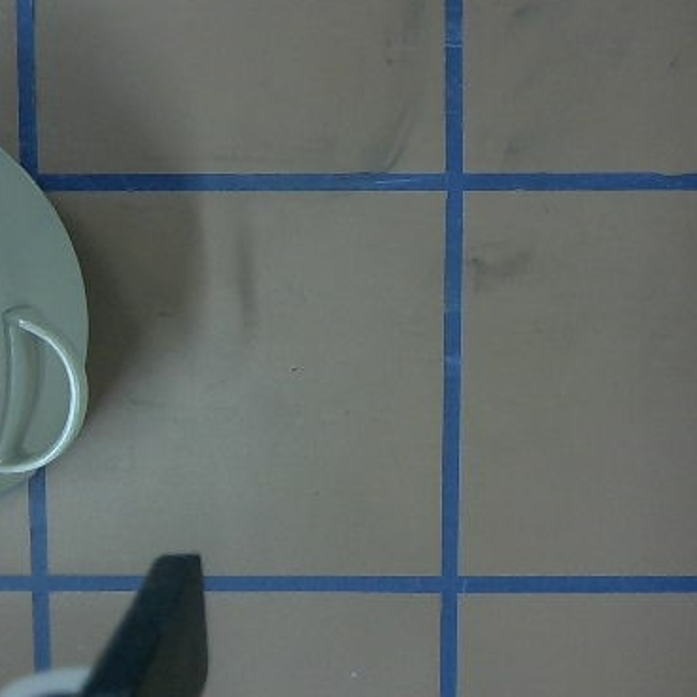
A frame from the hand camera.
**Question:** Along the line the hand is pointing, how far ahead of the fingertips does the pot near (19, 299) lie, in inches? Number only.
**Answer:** 9.8

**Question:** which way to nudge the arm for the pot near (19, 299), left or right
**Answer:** left

